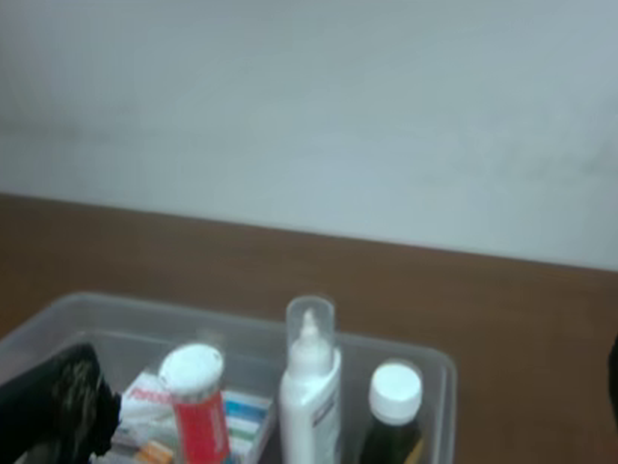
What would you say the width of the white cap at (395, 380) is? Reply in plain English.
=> The white cap at (395, 380) has a width of 3.0 centimetres.
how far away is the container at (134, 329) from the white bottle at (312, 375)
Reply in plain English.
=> The Euclidean distance from the white bottle at (312, 375) to the container at (134, 329) measures 18.3 centimetres.
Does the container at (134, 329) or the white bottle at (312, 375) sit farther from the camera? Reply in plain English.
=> Between the container at (134, 329) and the white bottle at (312, 375), the greater distance from the camera belongs to the container.
